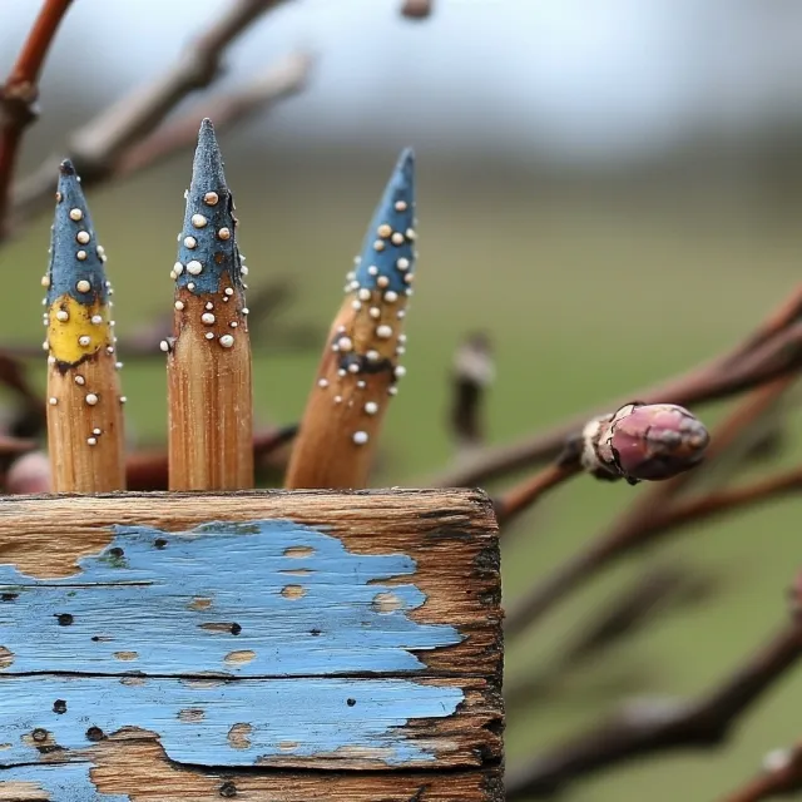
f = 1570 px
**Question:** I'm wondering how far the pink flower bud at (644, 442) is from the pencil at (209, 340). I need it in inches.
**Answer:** 1.7

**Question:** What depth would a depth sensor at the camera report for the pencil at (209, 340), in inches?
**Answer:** 5.9

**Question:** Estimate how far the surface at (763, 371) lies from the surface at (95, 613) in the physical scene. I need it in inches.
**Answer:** 3.1

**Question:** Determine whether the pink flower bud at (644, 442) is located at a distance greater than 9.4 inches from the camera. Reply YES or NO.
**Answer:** NO

